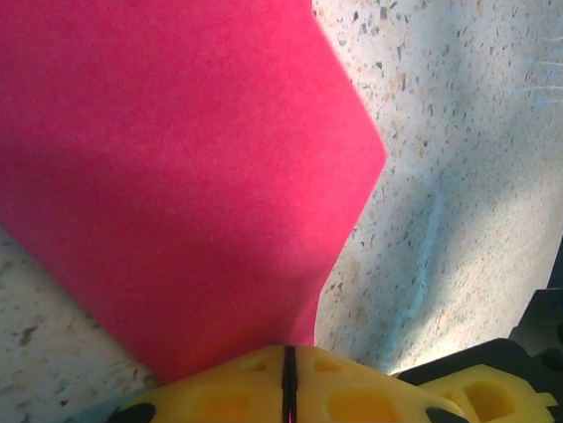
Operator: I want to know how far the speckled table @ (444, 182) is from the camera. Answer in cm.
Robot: From the lens, the speckled table @ (444, 182) is about 14.9 centimetres away.
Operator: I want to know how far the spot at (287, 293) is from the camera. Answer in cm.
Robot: From the lens, the spot at (287, 293) is about 8.9 centimetres away.
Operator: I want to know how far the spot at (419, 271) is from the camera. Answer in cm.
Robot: From the lens, the spot at (419, 271) is about 15.3 centimetres away.
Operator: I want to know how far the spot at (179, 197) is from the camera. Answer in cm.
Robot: From the lens, the spot at (179, 197) is about 6.3 centimetres away.
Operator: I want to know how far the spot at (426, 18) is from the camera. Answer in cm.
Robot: From the lens, the spot at (426, 18) is about 10.9 centimetres away.
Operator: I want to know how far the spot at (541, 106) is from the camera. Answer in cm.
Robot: From the lens, the spot at (541, 106) is about 23.8 centimetres away.
